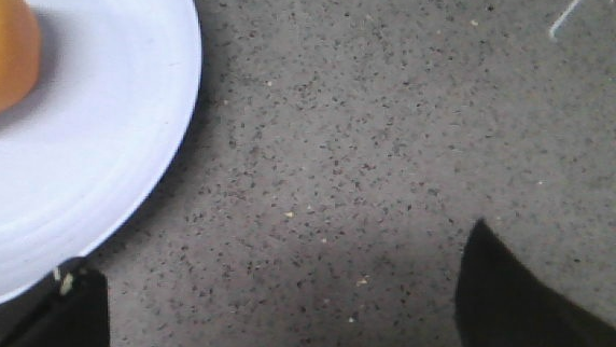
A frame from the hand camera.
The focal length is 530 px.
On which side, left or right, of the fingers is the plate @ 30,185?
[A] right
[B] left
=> B
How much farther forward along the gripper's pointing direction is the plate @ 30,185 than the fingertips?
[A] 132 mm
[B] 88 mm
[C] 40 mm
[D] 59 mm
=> A
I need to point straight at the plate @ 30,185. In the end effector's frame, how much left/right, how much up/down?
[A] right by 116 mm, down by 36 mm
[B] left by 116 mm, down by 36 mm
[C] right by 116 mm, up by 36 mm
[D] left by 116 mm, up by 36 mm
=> B
